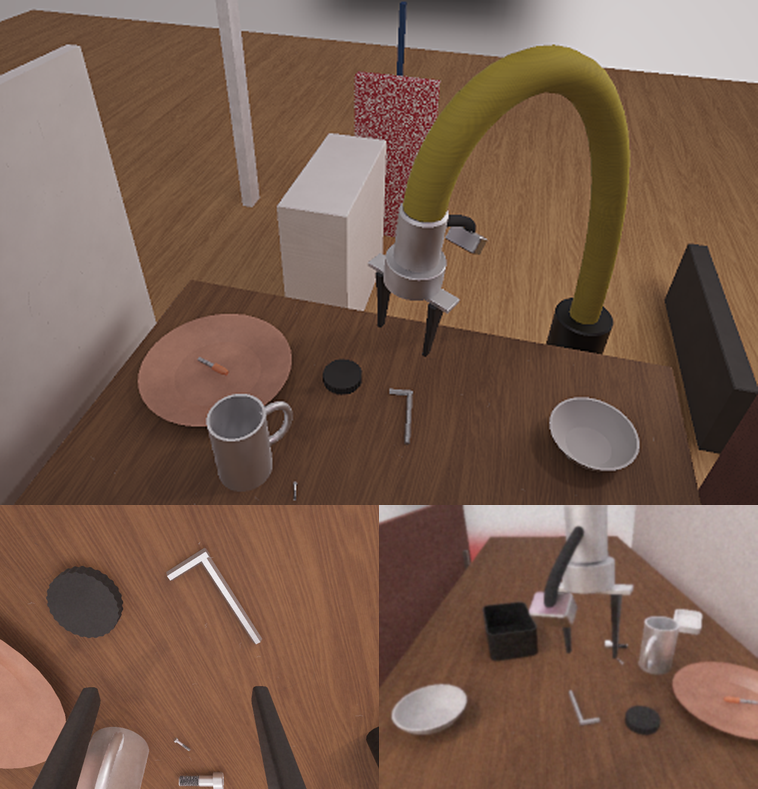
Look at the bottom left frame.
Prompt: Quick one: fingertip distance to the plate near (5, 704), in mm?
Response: ~270 millimeters

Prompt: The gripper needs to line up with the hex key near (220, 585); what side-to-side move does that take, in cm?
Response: 2.8 centimeters right

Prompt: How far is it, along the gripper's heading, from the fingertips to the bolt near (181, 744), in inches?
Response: ~4.5 inches

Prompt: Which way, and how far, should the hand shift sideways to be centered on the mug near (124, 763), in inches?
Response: 2.3 inches left

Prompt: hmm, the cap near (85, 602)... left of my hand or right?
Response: left

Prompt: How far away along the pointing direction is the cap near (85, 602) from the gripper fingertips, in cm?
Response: ~11.6 centimeters

